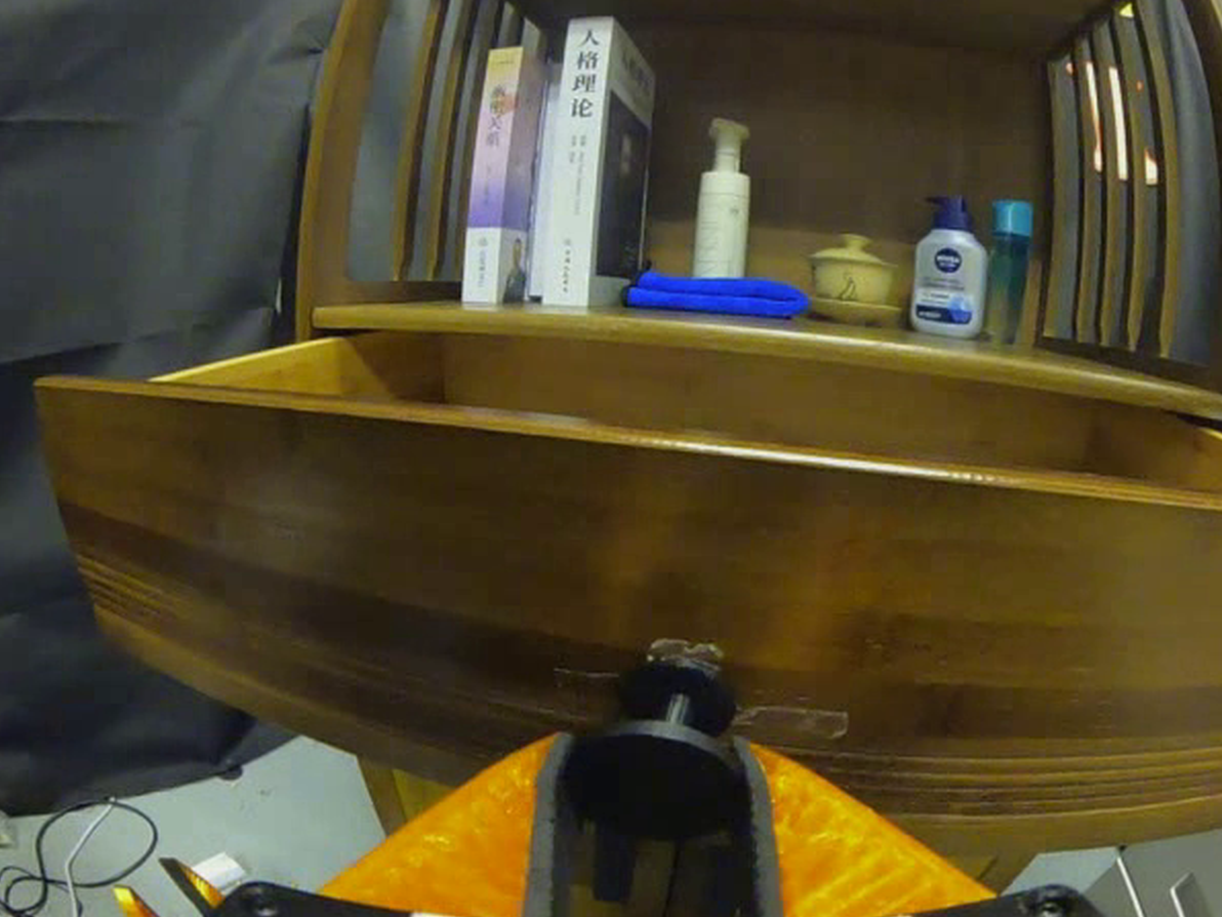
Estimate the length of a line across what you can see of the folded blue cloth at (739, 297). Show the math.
Real span: about 13.8 cm
Opposite edges: (626, 290), (808, 302)
Apparent span = sqrt((808 - 626)^2 + (302 - 290)^2) = 182 px
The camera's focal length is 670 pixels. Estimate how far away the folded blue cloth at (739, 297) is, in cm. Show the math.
Distance from the camera = focal length * real span / apparent span = 670 * 13.8 / 182 = 50.8 cm
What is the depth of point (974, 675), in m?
0.150
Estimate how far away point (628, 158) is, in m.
0.497
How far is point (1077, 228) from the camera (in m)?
0.490
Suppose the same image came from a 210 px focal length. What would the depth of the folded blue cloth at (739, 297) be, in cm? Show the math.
Distance from the camera = focal length * real span / apparent span = 210 * 13.8 / 182 = 15.9 cm
